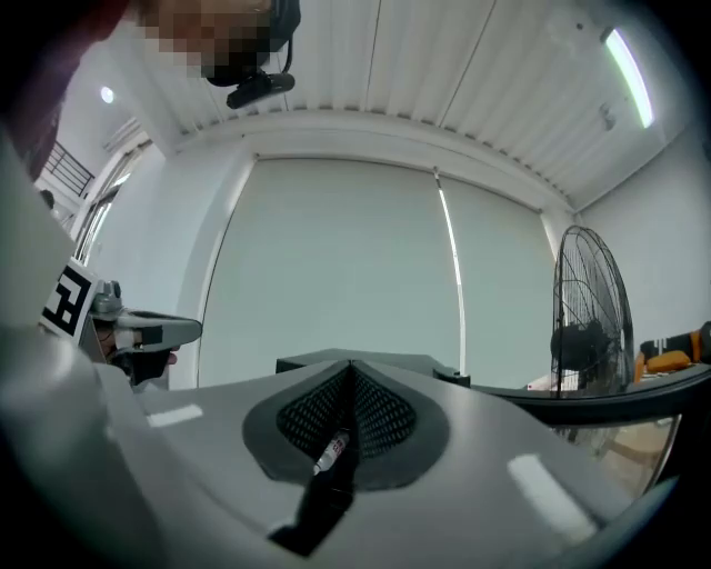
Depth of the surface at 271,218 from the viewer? 117.6 cm
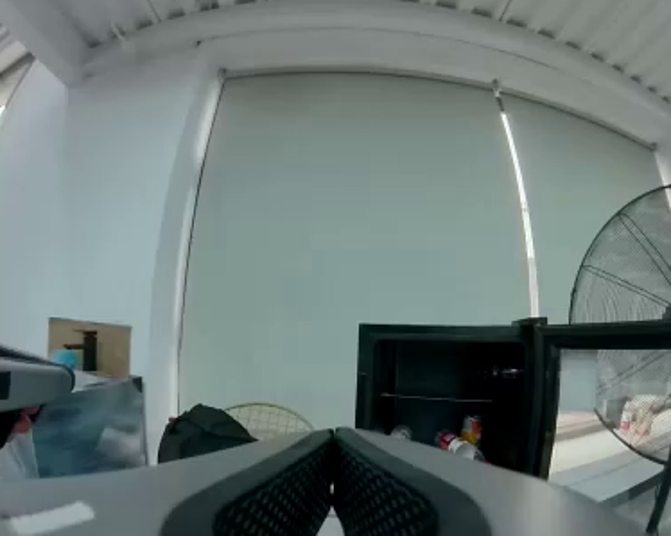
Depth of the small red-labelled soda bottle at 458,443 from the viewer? 65.8 cm
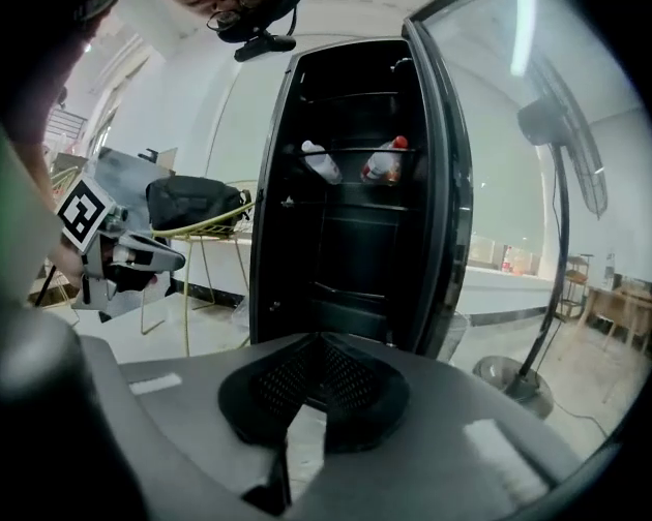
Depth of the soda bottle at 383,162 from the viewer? 38.6 cm
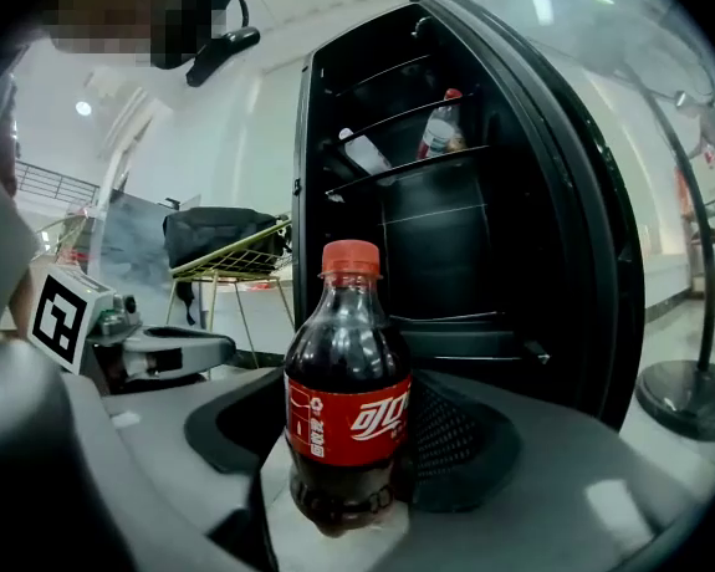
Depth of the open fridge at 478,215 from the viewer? 42.3 cm
